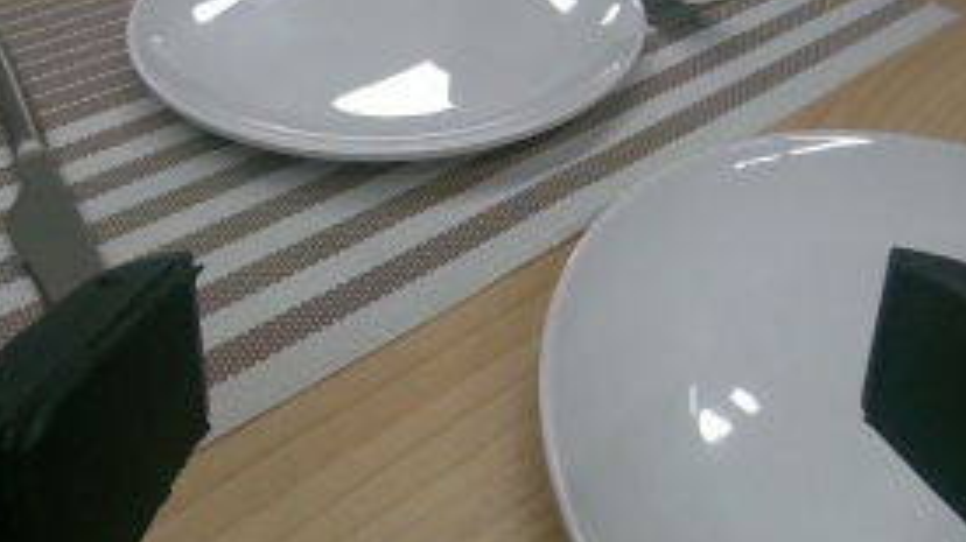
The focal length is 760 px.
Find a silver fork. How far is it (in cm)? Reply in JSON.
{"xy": [666, 8], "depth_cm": 33.5}
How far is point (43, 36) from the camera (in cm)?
31.5
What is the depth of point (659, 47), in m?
0.32
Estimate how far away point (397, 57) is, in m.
0.30
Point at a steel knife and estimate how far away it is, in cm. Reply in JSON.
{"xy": [50, 239], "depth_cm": 22.4}
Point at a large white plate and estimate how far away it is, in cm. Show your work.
Location: (365, 29)
Edge pixels: (127, 31), (642, 31)
Size in the image = 642 - 127 = 515 px
True size ≈ 19.3 cm
Distance from the camera = focal length * true size / size in the image = 760 * 19.3 / 515 = 28.5 cm
